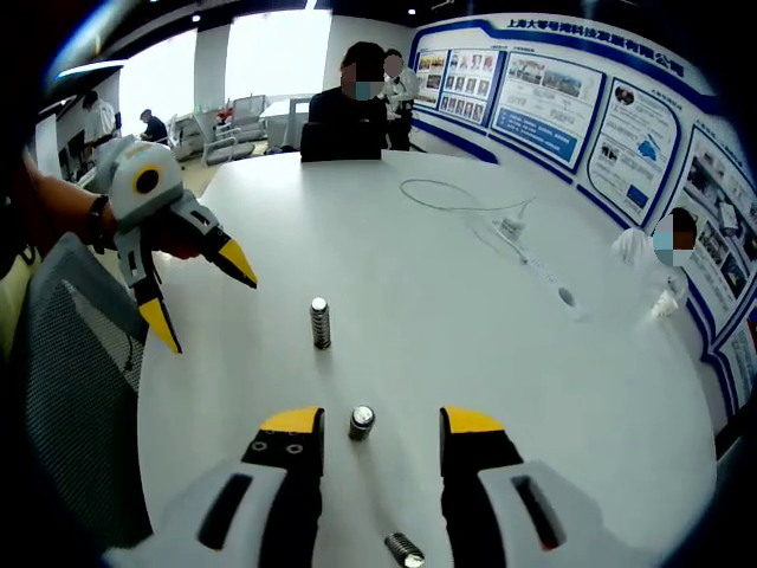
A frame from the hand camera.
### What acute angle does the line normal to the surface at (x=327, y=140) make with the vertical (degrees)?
about 86°

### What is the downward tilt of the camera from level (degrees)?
about 44°

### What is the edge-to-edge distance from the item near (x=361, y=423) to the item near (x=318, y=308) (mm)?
about 78 mm

